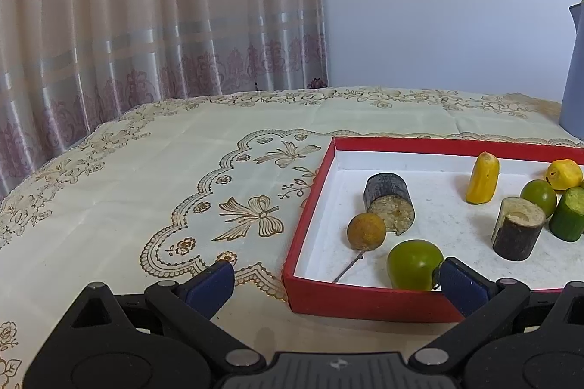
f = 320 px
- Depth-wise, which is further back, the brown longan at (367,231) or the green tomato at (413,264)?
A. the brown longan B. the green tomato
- A
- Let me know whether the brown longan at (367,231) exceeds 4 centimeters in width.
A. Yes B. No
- B
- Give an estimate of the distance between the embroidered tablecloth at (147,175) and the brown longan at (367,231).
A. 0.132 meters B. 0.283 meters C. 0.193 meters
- B
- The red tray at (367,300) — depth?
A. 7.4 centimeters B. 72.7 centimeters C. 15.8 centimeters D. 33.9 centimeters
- C
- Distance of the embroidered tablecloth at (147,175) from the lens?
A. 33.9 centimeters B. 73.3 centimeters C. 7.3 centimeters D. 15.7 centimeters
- A
